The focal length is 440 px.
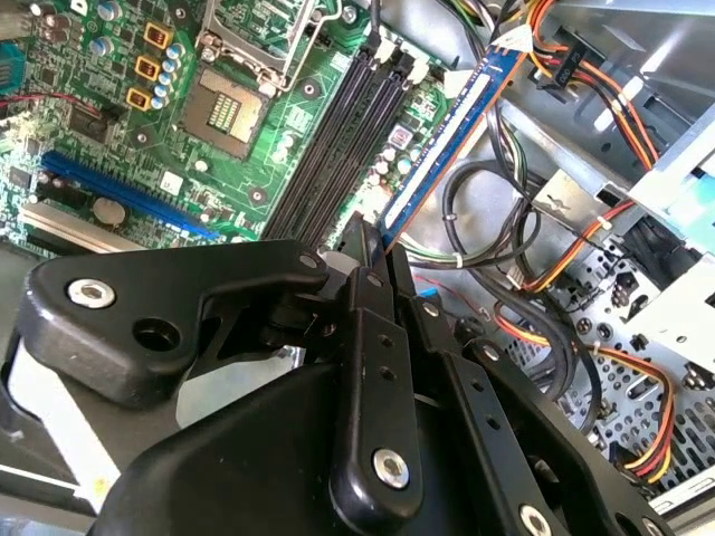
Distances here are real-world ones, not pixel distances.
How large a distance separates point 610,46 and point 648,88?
0.04 metres

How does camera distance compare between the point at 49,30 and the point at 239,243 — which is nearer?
the point at 239,243

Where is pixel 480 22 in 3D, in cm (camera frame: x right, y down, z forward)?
(6.5, -12.7, 22.8)

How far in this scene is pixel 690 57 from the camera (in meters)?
0.15

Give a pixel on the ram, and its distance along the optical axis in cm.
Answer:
[441,151], 14.4 cm

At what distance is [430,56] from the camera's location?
24.0 centimetres

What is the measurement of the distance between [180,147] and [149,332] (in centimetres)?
22.7

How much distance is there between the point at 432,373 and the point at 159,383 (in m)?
0.06

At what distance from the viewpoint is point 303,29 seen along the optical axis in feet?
0.72

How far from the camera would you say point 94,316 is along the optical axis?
0.07 meters

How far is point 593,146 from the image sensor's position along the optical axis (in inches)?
10.64

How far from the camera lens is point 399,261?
14.6 cm

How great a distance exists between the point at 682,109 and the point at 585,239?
3.11 inches

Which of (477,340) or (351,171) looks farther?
(351,171)

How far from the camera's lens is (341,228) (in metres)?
0.29

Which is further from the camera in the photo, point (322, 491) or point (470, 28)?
point (470, 28)

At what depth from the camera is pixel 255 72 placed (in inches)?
9.48

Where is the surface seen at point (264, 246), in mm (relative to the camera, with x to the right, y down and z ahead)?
(-22, -5, 107)
